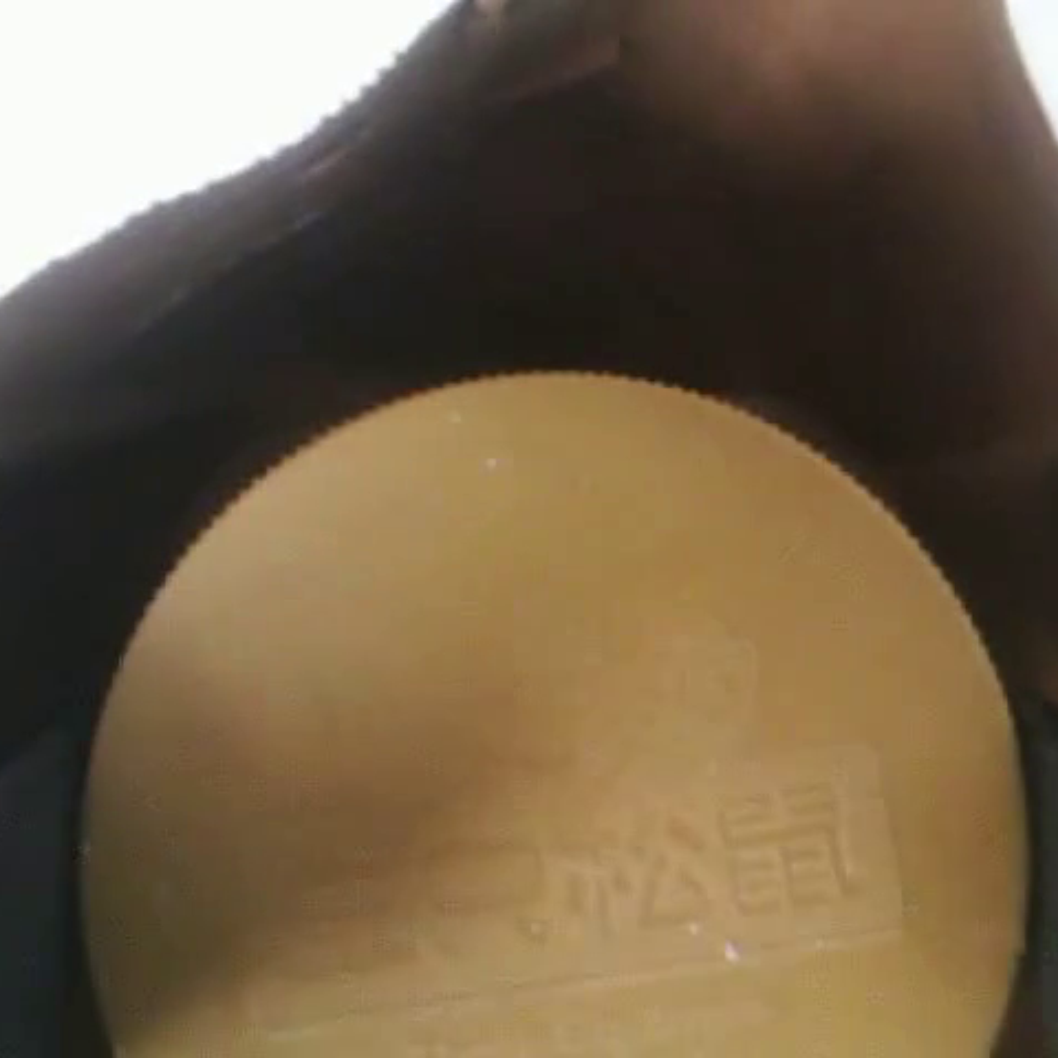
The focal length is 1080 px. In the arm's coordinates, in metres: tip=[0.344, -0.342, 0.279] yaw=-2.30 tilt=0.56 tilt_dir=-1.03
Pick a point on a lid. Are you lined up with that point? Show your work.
Lid: at (549, 728)
Spot straight below the gripper: (561, 769)
Gap right in the image ~ -0.005 m
Gap up in the image ~ 0.005 m
Image right, in the arm's axes = (cos(yaw), sin(yaw)) = (cos(-2.30), sin(-2.30)) = (-0.666, -0.746)
Image up, in the arm's axes = (-sin(yaw), cos(yaw)) = (0.746, -0.666)
Move = gap right * image right + gap up * image up = -0.005 * (-0.666, -0.746) + 0.005 * (0.746, -0.666) = (0.007, 0.000) m
New position = tip + move = (0.344, -0.342) + (0.007, 0.000) = (0.351, -0.342) m
Length of the move = sqrt(0.007**2 + 0.000**2) = 0.007 m
Lined up (within 0.02 m)? 0.007 < 0.02, so yes
